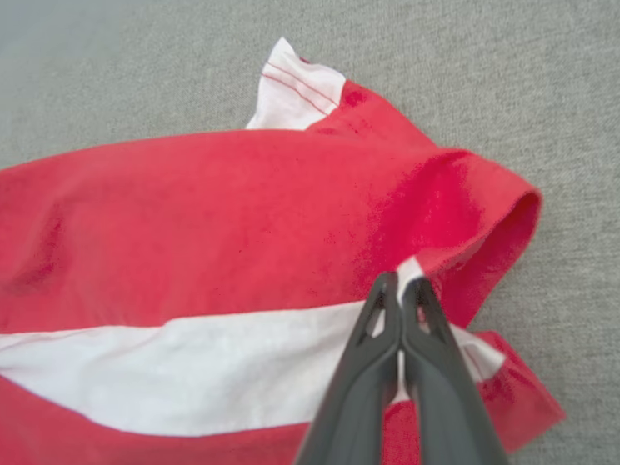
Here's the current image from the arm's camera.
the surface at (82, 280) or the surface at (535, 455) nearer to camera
The surface at (535, 455) is closer.
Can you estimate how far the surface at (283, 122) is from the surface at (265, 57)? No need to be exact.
roughly 61 millimetres
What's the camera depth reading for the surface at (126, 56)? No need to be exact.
It's 296 millimetres away.
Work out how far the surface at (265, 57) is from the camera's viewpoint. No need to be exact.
Approximately 215 millimetres.
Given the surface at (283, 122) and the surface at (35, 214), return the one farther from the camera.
The surface at (35, 214) is further.
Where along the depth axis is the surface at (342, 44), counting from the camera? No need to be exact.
189 millimetres.
